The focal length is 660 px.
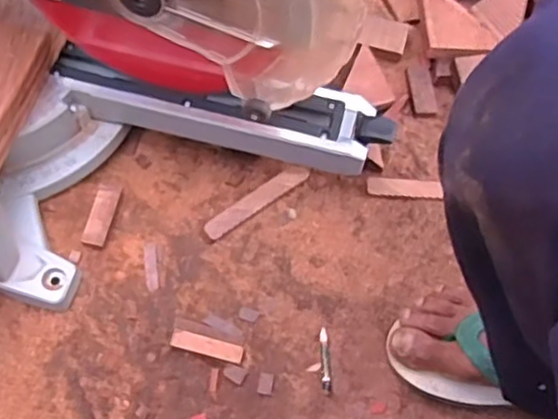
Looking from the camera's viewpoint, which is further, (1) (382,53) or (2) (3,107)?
(1) (382,53)

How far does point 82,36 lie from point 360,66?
0.994 ft

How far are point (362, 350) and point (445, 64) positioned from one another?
0.341 meters

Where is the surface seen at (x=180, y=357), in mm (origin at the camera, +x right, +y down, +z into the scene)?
(-89, 134, 590)

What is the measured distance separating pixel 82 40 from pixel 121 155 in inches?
4.73

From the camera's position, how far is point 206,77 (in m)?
0.623

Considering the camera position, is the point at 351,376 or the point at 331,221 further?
the point at 331,221

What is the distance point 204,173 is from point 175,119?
80 millimetres

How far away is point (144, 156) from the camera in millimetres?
676

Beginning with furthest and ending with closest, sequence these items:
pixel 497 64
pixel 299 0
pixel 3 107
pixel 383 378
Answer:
pixel 383 378 > pixel 3 107 > pixel 299 0 > pixel 497 64

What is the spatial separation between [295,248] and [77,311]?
0.216m

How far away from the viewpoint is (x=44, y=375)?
564mm

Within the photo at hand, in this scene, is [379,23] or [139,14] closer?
[139,14]

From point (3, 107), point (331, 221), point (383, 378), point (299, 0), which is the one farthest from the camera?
point (331, 221)

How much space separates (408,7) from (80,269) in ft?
1.573

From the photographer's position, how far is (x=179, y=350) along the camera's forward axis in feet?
1.943

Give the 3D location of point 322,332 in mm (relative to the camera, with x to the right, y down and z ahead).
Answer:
(40, 114, 616)

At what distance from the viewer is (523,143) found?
23.4cm

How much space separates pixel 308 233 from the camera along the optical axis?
2.158 ft

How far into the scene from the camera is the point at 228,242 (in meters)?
0.641

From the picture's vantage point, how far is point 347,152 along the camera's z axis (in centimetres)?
59.9

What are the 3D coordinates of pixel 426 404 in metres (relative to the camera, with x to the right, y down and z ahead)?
(0.131, 0.173, 0.595)

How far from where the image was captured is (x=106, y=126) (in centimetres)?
64.0
